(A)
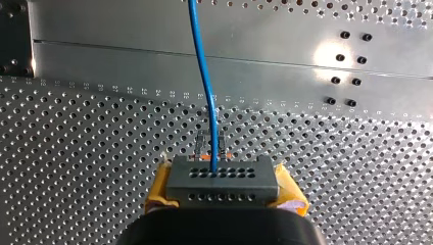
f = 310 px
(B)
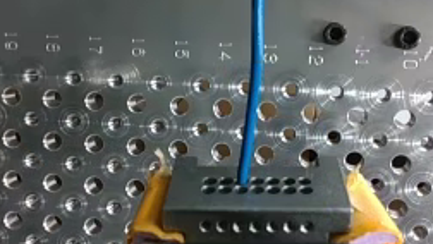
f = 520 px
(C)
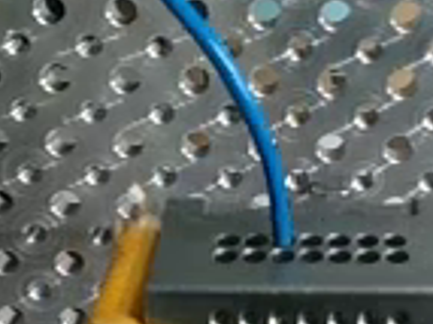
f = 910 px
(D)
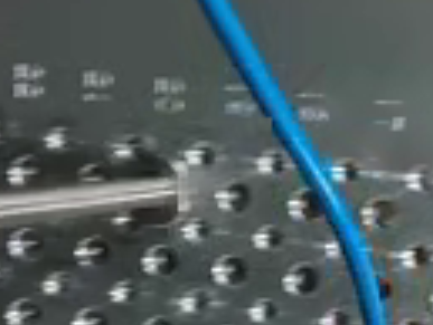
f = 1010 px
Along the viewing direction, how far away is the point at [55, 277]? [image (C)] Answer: Roughly 332 mm.
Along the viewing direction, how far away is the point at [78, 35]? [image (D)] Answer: The camera is 285 mm from the point at [78, 35].
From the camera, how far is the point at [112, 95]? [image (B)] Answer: Looks like 241 mm.
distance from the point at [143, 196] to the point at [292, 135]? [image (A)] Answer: 251 mm
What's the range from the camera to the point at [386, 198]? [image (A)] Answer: 493 mm.
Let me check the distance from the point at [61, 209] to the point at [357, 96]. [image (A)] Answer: 482 mm or so.
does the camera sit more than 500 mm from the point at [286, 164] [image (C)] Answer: No.
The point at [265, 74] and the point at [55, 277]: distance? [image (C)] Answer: Just about 105 mm.
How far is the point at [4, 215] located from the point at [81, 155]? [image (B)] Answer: It comes to 50 mm.
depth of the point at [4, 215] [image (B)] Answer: 259 mm, roughly.
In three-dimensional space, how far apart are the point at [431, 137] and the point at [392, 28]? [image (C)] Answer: Close to 40 mm.
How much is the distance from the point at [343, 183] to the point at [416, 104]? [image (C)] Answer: About 37 mm, straight-line.
